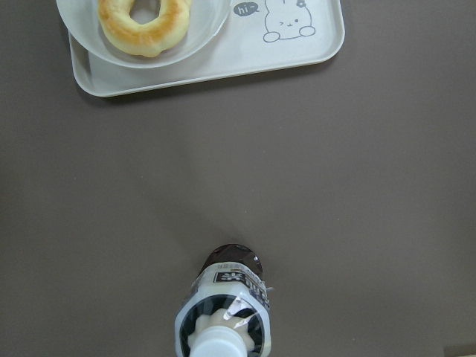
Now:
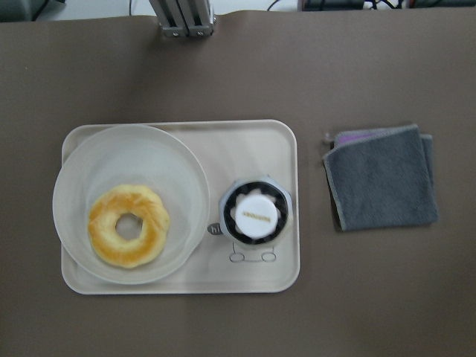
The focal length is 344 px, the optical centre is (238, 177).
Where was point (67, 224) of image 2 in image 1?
[74, 19]
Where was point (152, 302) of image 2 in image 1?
[181, 100]
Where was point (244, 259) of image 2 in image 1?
[280, 38]
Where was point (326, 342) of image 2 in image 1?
[383, 114]
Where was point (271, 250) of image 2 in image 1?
[309, 23]
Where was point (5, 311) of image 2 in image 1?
[14, 136]
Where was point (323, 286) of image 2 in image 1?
[371, 54]
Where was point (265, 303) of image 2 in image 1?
[310, 81]
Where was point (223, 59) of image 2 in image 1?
out of view
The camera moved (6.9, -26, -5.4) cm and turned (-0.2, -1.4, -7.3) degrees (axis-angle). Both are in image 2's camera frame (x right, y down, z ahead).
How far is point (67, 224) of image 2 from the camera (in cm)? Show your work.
In image 1: (74, 19)
Lens distortion: small
Without the rotation = (74, 19) rotated by (0.2, 1.4, 7.3) degrees = (105, 0)
Shift in y = 0 − 224 = -224 px
Pixels from centre = 0 − 177 = -177 px
Depth = (focal length × move down − pixels from centre × move ahead) / shift = (344 × (-26) − (-177) × (-5.4)) / (-224) = (-8944 − 955.8) / (-224) = -9899.8 / (-224) = 44.2 cm
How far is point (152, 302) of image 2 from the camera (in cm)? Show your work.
In image 1: (181, 100)
Lens distortion: small
Without the rotation = (181, 100) rotated by (0.2, 1.4, 7.3) degrees = (200, 93)
Shift in y = 93 − 302 = -209 px
Pixels from centre = 93 − 177 = -84 px
Depth = (focal length × move down − pixels from centre × move ahead) / shift = (344 × (-26) − (-84) × (-5.4)) / (-209) = (-8944 − 453.6) / (-209) = -9397.6 / (-209) = 45.0 cm
